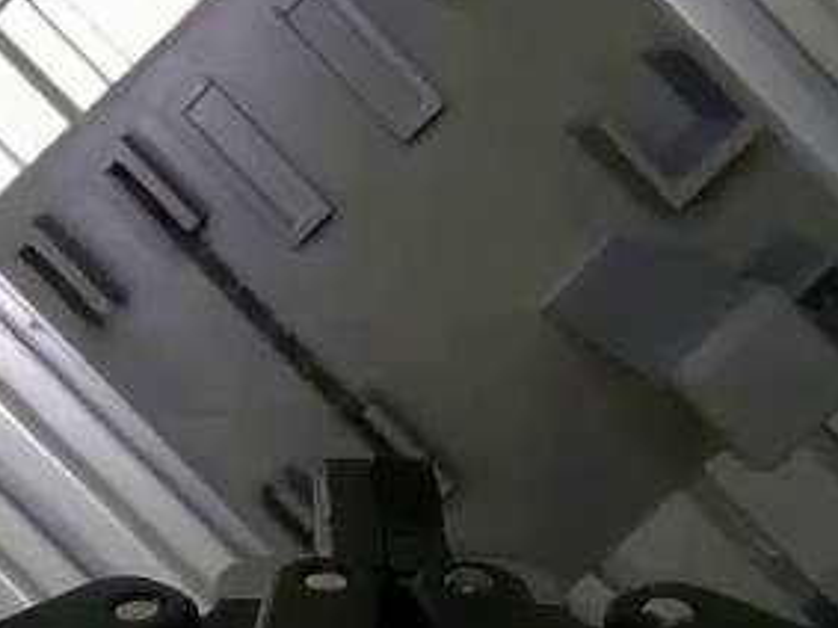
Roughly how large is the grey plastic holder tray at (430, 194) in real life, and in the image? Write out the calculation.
Actual size ≈ 21.5 cm
Opposite edges: (206, 1), (673, 490)
Size in pixels = √((673 - 206)² + (490 - 1)²) = 676 px
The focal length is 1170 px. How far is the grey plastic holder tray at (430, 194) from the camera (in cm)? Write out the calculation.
Distance from the camera = focal length · actual size / size in pixels = 1170 · 21.5 / 676 = 37.2 cm
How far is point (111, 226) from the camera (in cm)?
36.5
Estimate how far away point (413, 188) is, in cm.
36.6
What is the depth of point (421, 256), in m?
0.37
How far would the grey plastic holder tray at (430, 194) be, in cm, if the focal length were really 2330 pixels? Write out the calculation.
Distance from the camera = focal length · actual size / size in pixels = 2330 · 21.5 / 676 = 74.1 cm
